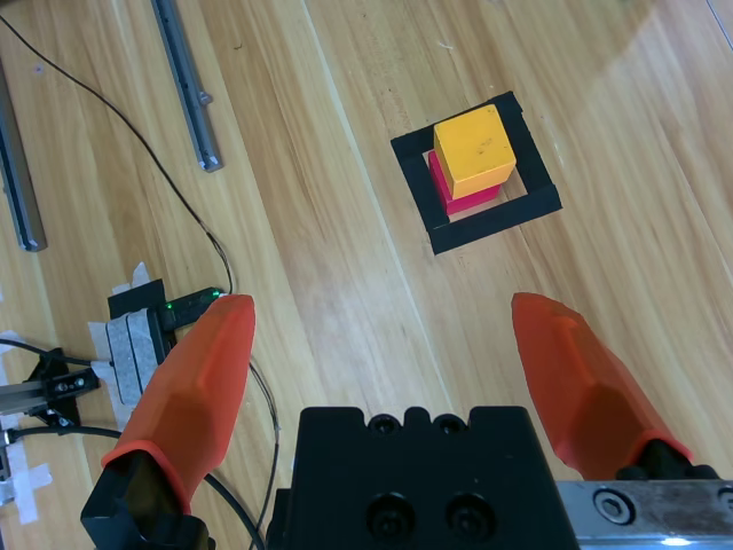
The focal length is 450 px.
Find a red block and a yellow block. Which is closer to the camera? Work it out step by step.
Red block: at (456, 206), depth ≈ 33.5 cm
Yellow block: at (480, 149), depth ≈ 27.3 cm
Depths: 27.3 < 33.5
Closer to the camera: yellow block
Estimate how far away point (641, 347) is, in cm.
32.0
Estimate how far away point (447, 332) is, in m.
0.34
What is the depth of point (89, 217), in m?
0.41
